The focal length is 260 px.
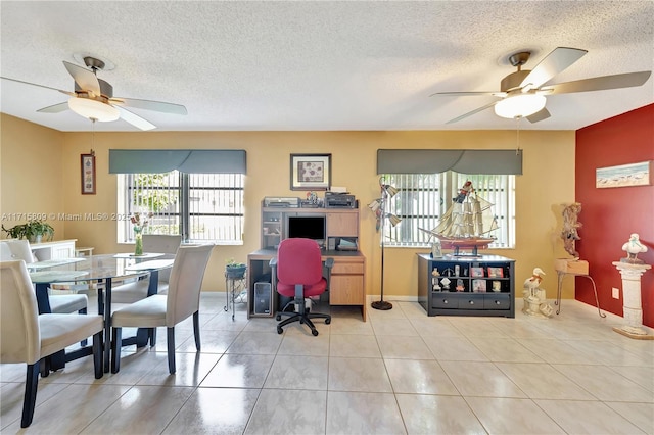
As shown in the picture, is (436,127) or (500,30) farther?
(436,127)

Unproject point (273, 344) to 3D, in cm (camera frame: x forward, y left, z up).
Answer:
(253, 52, -123)

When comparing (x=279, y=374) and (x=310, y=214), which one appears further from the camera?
(x=310, y=214)

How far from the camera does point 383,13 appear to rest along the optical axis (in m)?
1.57

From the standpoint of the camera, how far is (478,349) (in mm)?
2455

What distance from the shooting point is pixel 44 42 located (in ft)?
6.04

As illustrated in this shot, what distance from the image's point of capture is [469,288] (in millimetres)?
3330

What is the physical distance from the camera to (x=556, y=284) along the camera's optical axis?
3.71 meters

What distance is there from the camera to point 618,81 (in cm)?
172

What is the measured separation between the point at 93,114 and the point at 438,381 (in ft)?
10.9

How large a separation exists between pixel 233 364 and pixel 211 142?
10.1 feet

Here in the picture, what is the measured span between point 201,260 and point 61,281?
86 cm

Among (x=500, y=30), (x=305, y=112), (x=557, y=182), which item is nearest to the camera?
(x=500, y=30)

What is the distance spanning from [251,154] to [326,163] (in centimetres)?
113

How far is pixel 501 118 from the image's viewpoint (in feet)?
10.9

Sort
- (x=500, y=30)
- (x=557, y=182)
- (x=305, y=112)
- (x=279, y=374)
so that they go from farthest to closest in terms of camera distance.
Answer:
1. (x=557, y=182)
2. (x=305, y=112)
3. (x=279, y=374)
4. (x=500, y=30)

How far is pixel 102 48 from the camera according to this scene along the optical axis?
6.25 ft

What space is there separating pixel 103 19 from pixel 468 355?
3.69m

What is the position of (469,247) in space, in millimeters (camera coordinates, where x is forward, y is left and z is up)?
(3584, -1950, -412)

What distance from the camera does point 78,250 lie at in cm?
371

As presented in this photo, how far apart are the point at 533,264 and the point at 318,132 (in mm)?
3644

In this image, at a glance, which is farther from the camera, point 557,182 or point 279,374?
point 557,182

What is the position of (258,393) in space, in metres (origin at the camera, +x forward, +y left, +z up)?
(1.83, 0.48, -1.23)
